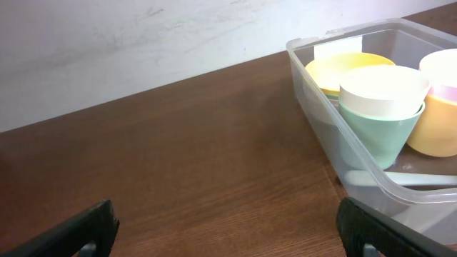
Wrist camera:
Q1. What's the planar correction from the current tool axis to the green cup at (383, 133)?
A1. 15.1 cm to the right, then 3.0 cm down

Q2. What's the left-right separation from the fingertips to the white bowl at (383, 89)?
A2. 15.1 cm to the right

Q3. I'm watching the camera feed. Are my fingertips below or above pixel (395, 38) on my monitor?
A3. below

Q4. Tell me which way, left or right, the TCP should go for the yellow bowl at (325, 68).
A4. right

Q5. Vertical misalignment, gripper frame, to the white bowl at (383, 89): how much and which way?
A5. 0.8 cm up

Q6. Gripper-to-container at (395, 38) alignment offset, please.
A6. 27.0 cm to the right, then 4.0 cm up

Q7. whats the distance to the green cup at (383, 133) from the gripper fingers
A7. ~20.2 cm

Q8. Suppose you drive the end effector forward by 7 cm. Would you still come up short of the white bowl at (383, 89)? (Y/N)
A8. Y

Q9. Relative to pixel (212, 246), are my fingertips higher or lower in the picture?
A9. higher

